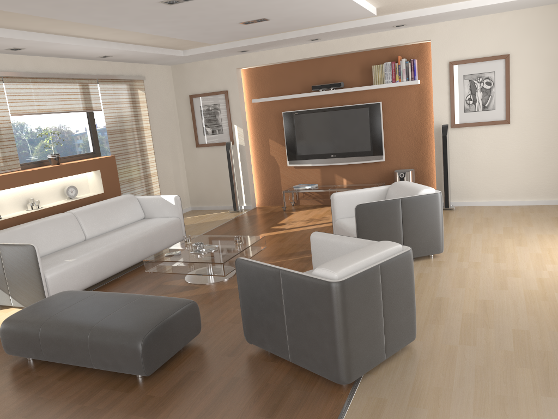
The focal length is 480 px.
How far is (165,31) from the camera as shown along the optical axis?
5090 mm

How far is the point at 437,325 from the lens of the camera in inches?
133

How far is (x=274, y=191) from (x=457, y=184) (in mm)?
2963

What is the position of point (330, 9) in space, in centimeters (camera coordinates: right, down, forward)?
(51, -199, 481)

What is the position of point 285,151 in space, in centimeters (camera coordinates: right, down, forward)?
(11, -96, 800)

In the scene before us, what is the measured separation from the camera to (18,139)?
229 inches

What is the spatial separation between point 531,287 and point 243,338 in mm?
2317

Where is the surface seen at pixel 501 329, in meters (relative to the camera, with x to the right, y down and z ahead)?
(1.49, 0.80, 3.25)

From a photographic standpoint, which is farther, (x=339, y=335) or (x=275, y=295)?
(x=275, y=295)

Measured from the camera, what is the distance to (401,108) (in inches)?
280

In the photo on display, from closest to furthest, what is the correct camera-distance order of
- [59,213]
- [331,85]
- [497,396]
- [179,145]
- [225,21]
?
[497,396] → [225,21] → [59,213] → [331,85] → [179,145]

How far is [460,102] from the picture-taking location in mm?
6560

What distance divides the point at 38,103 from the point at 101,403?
4190 millimetres

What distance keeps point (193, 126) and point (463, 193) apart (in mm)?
4476

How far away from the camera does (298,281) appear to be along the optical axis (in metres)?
2.78

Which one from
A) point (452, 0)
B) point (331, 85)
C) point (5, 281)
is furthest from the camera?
point (331, 85)

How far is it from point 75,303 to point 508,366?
295 cm

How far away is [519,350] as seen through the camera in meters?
2.97

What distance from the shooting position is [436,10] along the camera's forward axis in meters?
5.71

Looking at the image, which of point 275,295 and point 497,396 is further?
point 275,295

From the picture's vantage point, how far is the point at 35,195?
5915 mm

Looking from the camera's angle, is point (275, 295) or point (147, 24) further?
point (147, 24)

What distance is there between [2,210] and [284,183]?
13.8 feet
